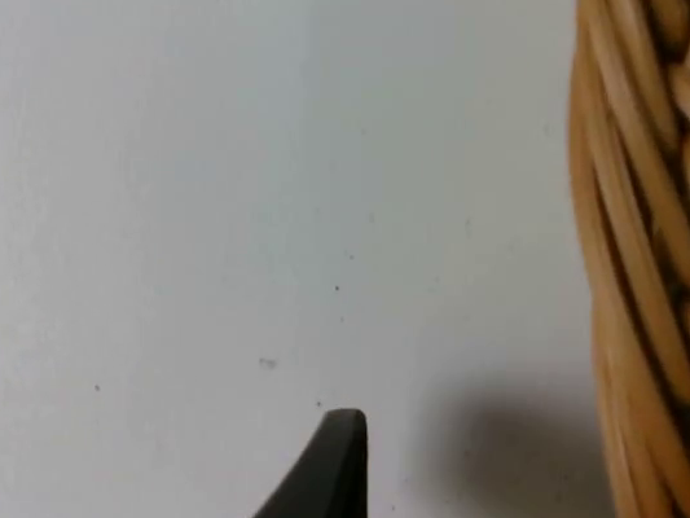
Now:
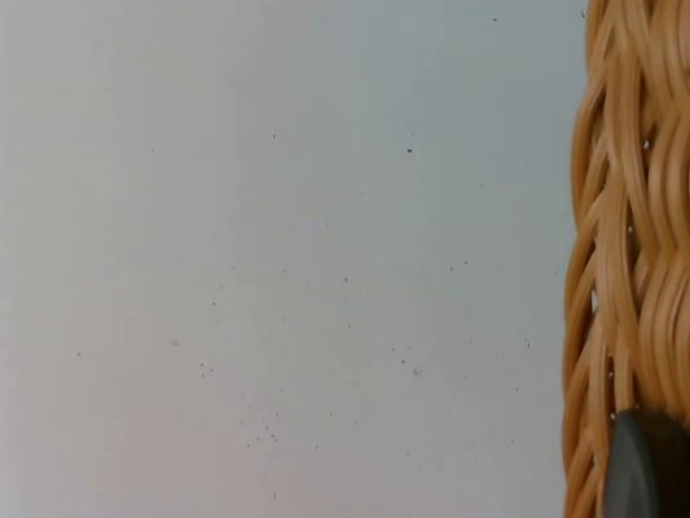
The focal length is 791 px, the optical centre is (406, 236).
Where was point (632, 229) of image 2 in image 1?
moved
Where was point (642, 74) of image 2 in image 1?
moved
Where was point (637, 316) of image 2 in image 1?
moved
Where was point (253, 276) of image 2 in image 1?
[411, 235]
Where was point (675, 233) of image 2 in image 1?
moved
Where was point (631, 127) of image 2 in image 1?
moved
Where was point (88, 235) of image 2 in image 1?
[110, 164]
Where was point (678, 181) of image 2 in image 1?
moved
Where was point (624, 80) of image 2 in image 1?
moved
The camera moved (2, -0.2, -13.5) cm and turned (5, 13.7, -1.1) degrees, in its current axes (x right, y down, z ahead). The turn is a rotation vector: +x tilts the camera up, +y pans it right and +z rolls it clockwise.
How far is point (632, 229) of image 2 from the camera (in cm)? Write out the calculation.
Same point in image 1: it moved, so can't triangulate
Depth by eye ≈ 9.9 cm
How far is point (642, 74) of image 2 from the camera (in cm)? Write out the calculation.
Same point in image 1: it moved, so can't triangulate
Depth by eye ≈ 9.8 cm
